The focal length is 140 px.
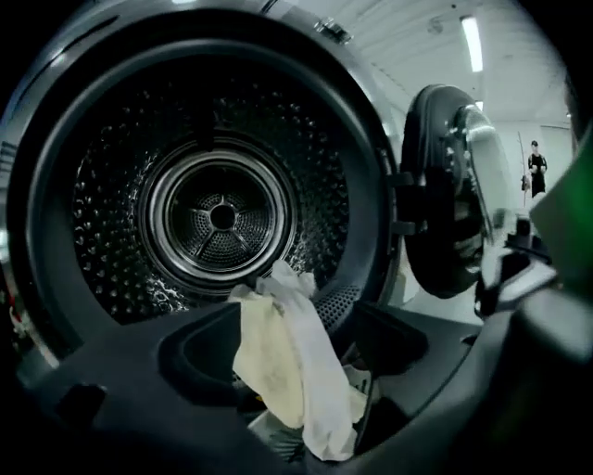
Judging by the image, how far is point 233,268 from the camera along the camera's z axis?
1.718 feet

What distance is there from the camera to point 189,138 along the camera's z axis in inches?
13.55

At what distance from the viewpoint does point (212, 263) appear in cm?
48.6

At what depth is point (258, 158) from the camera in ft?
1.594

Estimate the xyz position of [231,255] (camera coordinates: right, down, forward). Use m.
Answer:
(-0.261, 0.074, 0.520)

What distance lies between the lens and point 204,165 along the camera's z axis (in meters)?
0.419

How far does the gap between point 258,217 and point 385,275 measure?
48.7 cm

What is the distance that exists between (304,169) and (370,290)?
405mm

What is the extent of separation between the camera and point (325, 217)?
431 millimetres

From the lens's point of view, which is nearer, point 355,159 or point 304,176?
point 355,159

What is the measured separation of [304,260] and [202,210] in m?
0.416

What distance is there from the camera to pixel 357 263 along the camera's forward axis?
0.211 m

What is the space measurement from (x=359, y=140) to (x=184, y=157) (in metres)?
0.535

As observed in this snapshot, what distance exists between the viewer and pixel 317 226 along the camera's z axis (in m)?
0.474

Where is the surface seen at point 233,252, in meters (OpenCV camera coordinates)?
(-0.254, 0.063, 0.523)

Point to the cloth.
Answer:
[286, 362]

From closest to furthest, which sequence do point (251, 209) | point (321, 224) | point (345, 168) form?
1. point (345, 168)
2. point (321, 224)
3. point (251, 209)

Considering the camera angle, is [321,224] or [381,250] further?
[321,224]
